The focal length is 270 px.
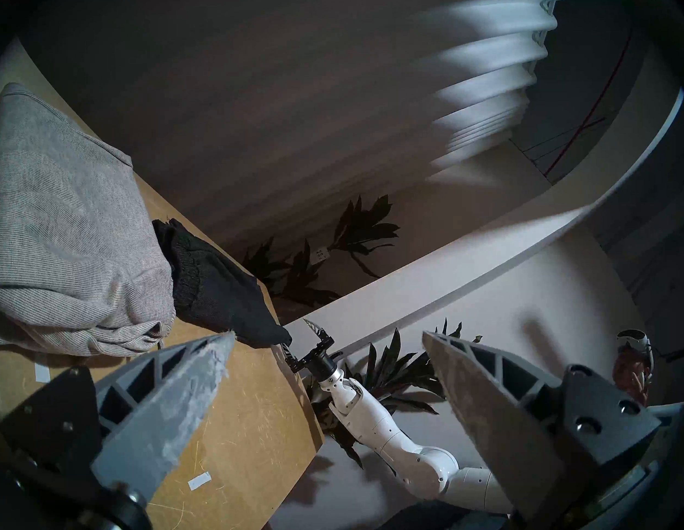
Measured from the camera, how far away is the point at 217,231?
4.553 feet

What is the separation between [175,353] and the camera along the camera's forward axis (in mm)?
80

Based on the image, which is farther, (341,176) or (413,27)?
(341,176)

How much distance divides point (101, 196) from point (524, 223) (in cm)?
156.4

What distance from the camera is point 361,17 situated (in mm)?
809

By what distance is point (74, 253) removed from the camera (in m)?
0.163

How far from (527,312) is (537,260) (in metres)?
0.395

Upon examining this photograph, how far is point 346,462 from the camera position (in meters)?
1.488

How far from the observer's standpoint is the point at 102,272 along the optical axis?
180mm

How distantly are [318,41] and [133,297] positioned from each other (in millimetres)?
1026

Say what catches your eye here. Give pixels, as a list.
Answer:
- grey pants [65,227]

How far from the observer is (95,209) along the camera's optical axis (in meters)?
0.210

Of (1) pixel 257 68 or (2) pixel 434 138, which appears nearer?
(1) pixel 257 68

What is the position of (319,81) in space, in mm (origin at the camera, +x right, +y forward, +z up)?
(-85, 964, 712)

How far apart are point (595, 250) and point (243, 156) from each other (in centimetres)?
248.7

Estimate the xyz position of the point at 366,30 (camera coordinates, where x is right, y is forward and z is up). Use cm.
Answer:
(9.4, 86.4, 86.6)

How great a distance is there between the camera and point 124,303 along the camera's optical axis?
7.84 inches

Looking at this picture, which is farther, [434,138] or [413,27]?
[434,138]
